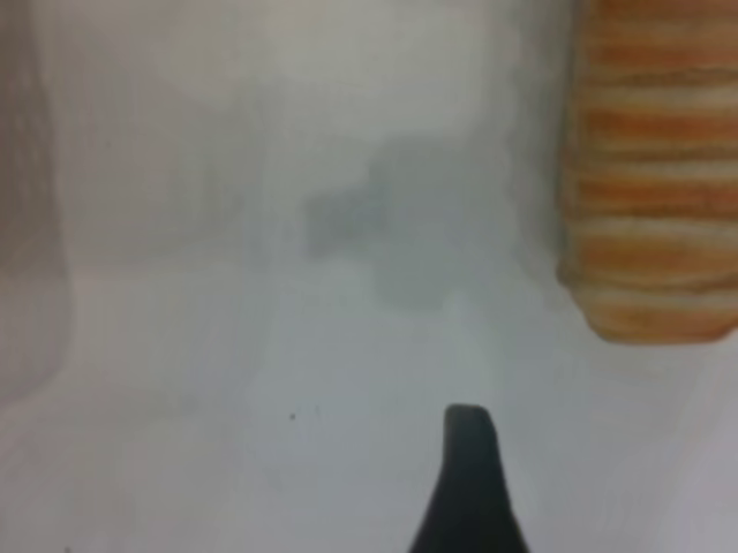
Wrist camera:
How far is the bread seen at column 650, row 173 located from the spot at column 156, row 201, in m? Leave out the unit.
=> 0.147
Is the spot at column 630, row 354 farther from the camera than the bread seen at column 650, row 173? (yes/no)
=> Yes.
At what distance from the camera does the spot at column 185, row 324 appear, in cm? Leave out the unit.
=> 24.0
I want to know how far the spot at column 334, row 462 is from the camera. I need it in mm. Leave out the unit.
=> 261
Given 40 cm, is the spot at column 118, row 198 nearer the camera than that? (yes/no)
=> Yes.
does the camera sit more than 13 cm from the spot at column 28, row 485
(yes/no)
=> Yes.
